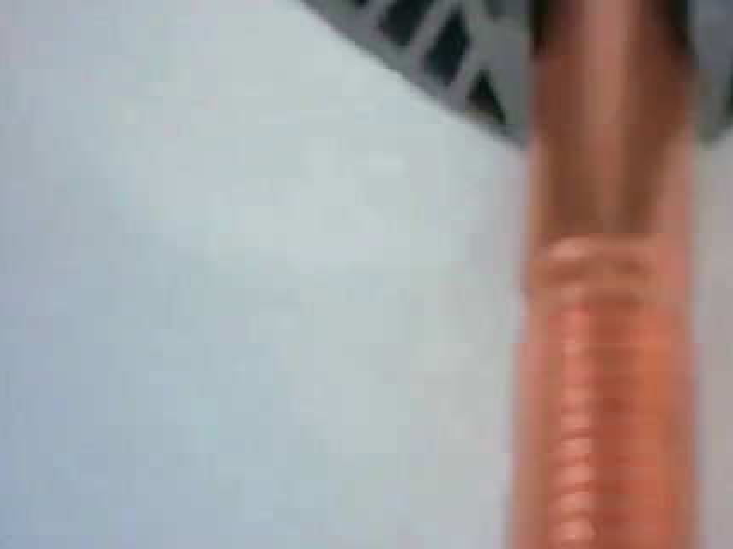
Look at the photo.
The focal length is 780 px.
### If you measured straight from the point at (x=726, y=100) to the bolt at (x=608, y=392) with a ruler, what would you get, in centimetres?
Approx. 3.6 centimetres.

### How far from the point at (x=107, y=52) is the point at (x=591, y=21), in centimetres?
Approx. 5.7 centimetres.

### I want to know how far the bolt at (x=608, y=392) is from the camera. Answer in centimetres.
Approx. 8.7 centimetres.

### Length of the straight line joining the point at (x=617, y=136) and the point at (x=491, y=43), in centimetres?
Approx. 1.8 centimetres.

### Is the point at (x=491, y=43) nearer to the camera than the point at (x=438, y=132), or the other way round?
The point at (x=491, y=43).

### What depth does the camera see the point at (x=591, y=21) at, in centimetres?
Approx. 8.4 centimetres.

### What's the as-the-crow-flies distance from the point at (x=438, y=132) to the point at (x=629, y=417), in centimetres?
Approx. 4.4 centimetres.

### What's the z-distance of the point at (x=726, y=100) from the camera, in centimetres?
Approx. 8.8 centimetres.

